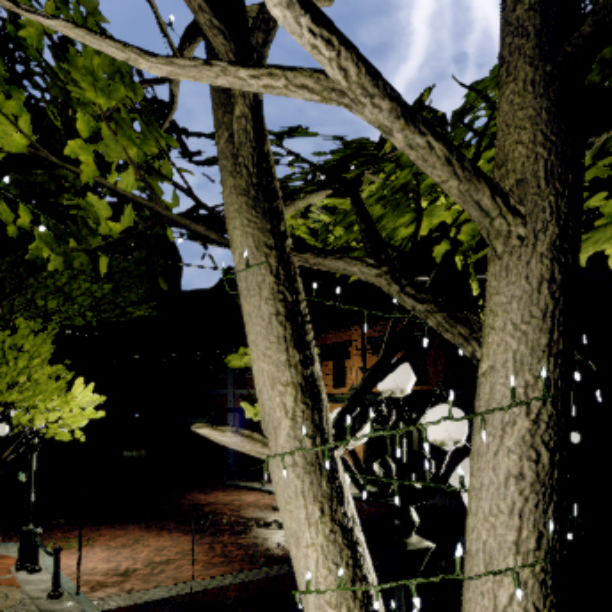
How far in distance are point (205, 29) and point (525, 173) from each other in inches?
60.8

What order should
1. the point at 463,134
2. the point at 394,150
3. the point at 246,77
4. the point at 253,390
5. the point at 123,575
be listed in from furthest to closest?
the point at 253,390, the point at 123,575, the point at 394,150, the point at 463,134, the point at 246,77

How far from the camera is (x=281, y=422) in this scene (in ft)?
8.58

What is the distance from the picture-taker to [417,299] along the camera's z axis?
253 cm

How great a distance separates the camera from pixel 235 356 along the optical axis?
2495cm

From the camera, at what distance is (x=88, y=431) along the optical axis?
29.8 metres

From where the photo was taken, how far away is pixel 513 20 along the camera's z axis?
2.26 m

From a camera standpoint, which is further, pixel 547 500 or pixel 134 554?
pixel 134 554

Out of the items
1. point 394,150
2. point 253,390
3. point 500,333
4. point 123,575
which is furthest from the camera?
point 253,390

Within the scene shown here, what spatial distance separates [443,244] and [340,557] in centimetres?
174

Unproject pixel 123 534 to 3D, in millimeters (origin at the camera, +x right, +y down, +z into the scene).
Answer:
(-5204, 6520, 16035)

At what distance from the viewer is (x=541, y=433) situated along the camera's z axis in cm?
205

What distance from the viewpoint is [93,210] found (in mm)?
3361

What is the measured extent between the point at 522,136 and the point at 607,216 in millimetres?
551

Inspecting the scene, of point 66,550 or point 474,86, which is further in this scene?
point 66,550

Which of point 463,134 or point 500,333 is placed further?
point 463,134

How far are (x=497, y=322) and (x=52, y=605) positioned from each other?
10613 mm

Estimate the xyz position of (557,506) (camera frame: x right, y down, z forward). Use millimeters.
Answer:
(888, 709, 2054)

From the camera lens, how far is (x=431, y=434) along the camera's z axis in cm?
321

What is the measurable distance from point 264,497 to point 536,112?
73.0 ft

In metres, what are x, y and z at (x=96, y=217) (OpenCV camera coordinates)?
(-1.26, -0.53, 3.38)

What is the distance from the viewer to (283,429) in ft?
8.54

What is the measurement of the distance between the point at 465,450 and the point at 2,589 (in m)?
11.1
